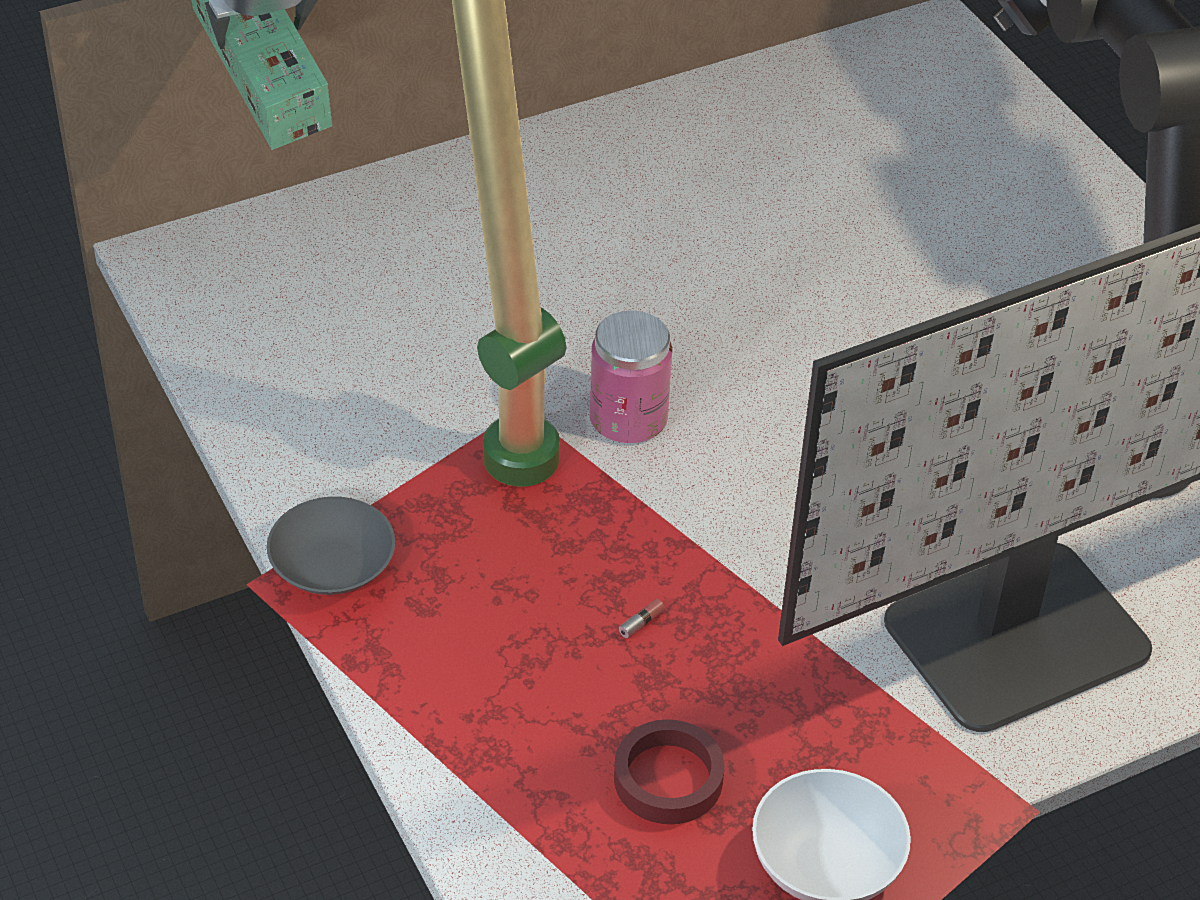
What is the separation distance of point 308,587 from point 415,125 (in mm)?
689

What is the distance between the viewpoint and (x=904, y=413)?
1941 millimetres

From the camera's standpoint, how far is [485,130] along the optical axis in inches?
84.00

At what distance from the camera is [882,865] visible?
2089mm

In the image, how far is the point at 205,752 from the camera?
2.977 m

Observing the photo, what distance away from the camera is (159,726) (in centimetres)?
300.3

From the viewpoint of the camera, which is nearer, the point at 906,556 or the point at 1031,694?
the point at 906,556

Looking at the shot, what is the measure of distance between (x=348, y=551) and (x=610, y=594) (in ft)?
0.863

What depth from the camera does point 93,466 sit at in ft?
10.866

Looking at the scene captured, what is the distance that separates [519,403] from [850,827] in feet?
1.763

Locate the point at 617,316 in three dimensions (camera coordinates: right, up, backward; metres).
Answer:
(0.018, 0.136, -2.413)

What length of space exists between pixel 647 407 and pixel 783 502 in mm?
169

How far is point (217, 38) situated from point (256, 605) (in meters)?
1.002

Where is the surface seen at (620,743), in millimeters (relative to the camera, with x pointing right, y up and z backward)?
(19, -268, -2160)

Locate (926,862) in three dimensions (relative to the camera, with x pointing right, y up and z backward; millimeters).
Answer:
(291, -367, -2108)

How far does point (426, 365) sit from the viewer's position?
2.530m

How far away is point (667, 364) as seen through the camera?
239.7cm

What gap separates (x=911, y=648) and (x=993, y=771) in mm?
151

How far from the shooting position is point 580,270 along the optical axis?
8.666 feet
